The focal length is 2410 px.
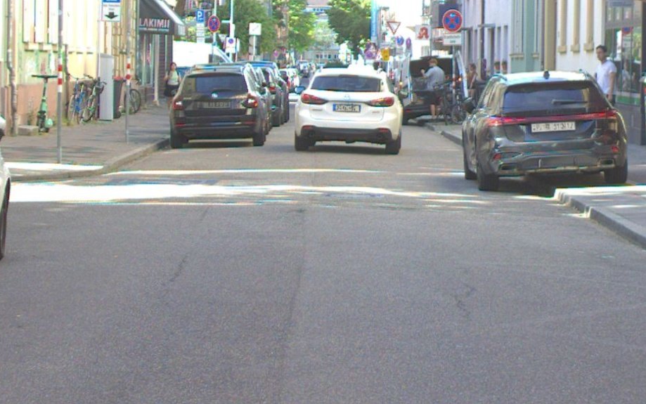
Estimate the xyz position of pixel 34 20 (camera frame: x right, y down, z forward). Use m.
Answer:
(-5.61, -3.50, 46.84)

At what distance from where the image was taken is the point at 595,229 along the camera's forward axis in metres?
23.3

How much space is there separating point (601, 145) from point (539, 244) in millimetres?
8444

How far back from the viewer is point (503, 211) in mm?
25411

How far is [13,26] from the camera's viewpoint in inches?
1755

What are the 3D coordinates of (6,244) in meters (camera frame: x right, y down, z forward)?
(-2.35, 0.31, 17.96)

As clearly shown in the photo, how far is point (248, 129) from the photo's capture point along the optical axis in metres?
44.5

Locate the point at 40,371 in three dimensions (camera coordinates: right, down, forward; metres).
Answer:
(-1.39, 0.83, 11.90)

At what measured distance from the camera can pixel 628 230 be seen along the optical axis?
2326 centimetres

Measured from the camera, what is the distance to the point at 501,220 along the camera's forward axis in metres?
23.9

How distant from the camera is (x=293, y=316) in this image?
47.0 feet

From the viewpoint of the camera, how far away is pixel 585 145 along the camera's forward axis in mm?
29014

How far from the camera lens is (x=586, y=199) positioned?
2762cm
